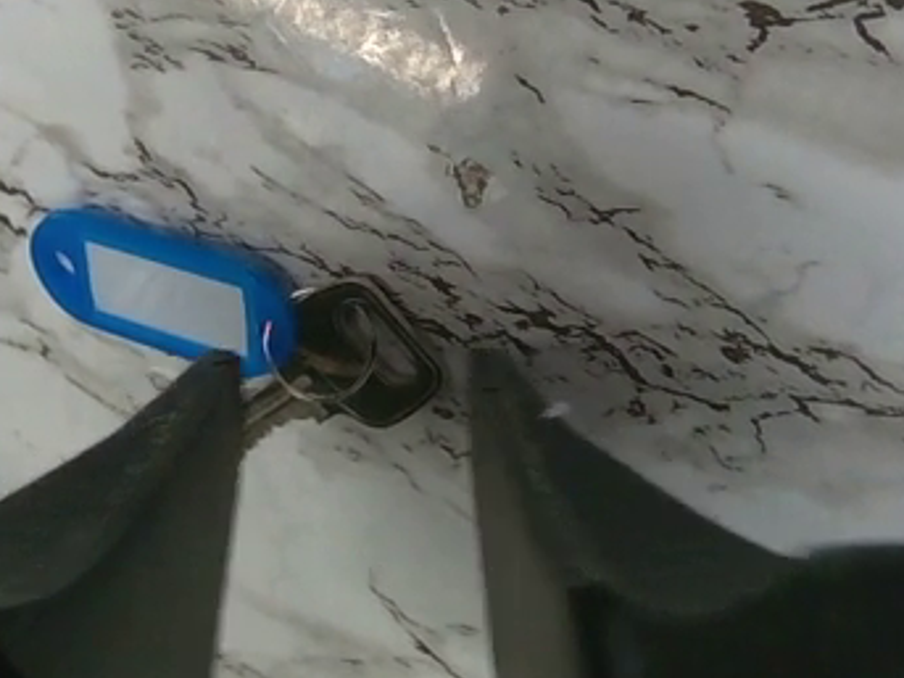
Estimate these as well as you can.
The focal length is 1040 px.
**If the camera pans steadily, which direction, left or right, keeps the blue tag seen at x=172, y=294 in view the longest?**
left

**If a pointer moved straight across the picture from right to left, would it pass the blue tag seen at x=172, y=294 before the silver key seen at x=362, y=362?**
no

